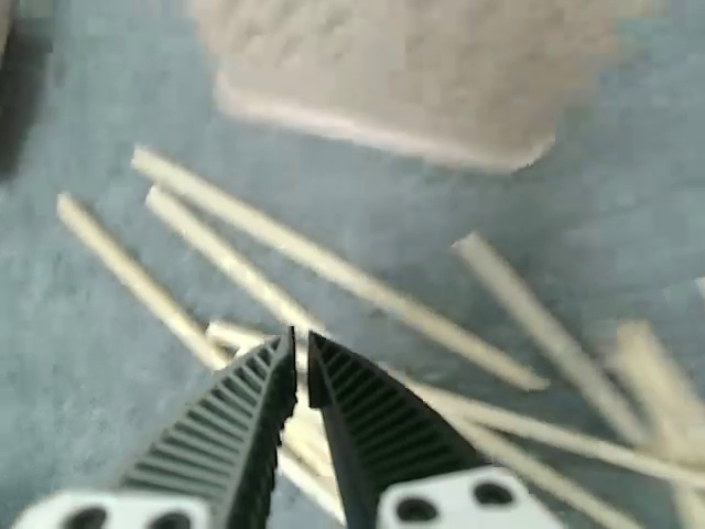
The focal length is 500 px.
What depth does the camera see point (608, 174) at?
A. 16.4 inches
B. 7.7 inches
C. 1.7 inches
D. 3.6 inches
B
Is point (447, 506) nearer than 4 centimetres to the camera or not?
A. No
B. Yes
A
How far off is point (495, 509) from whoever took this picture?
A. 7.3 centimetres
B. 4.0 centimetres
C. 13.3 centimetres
A
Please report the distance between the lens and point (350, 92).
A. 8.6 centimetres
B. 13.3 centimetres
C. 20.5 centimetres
C
